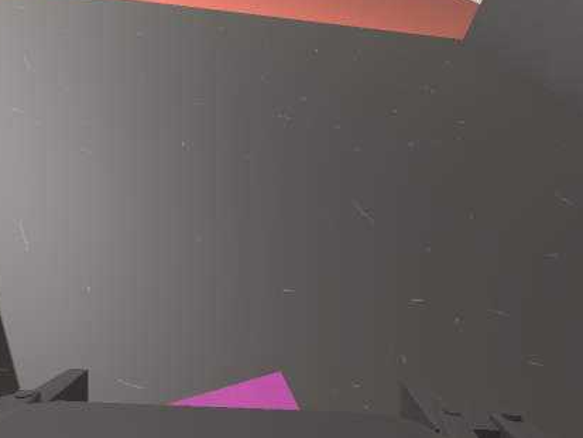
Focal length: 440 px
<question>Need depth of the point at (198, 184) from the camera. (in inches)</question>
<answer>Approx. 12.2 inches</answer>
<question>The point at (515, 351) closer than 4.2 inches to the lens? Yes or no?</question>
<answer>No</answer>
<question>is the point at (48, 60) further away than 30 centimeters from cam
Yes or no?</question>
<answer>Yes</answer>
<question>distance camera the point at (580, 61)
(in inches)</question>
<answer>Approx. 26.3 inches</answer>
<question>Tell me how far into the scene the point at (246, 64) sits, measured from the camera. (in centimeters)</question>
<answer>Approx. 50.1 centimeters</answer>
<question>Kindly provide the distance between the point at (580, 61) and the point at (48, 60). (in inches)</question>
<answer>Approx. 26.8 inches</answer>
